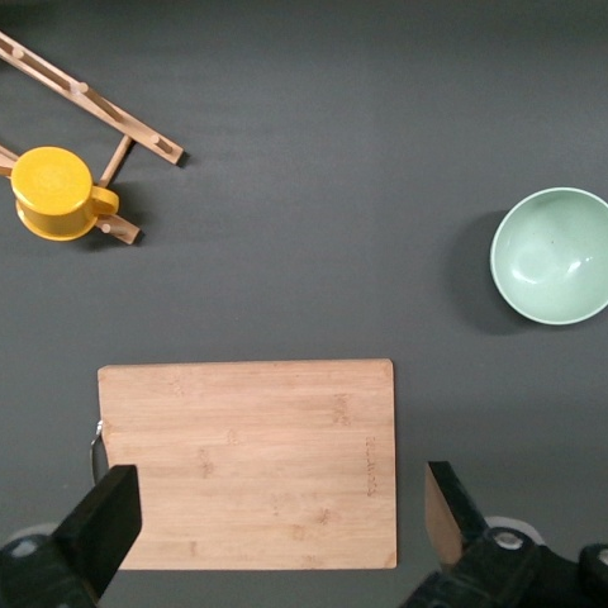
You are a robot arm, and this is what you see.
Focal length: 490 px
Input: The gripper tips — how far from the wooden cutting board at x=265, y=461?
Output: 0.404 meters.
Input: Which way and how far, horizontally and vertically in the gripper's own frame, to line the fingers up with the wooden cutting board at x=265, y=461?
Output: 0.047 meters to the left; 0.142 meters down.
